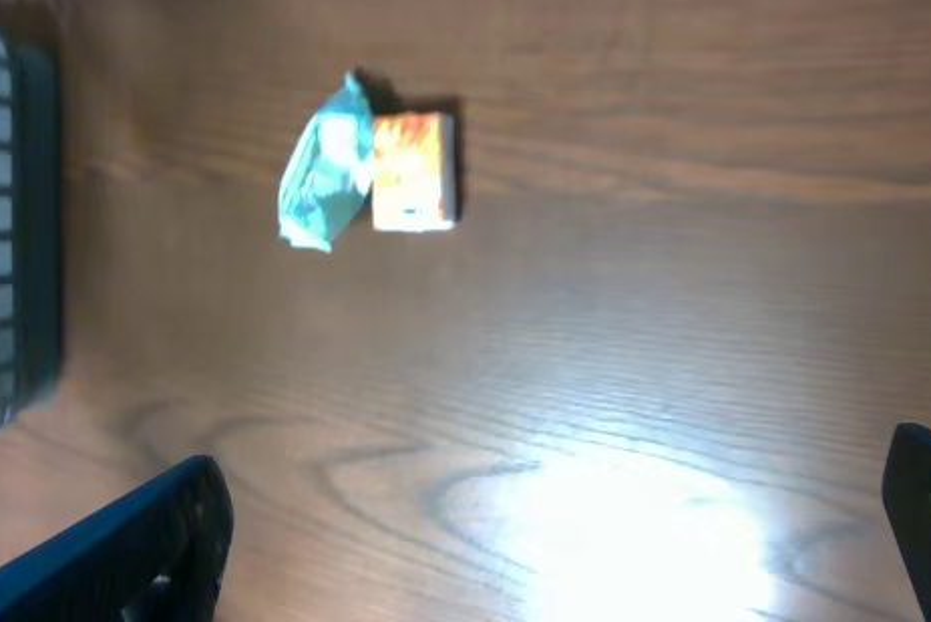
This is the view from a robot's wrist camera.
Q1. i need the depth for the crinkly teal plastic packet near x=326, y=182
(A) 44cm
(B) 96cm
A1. A

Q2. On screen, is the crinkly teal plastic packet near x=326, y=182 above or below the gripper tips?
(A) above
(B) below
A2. A

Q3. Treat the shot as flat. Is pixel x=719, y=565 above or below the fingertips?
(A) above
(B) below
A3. B

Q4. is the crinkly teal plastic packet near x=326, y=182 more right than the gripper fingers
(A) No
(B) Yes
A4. A

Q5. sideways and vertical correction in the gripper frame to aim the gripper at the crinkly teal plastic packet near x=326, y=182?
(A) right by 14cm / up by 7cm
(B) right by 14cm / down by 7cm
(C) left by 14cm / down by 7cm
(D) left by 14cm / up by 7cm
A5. C

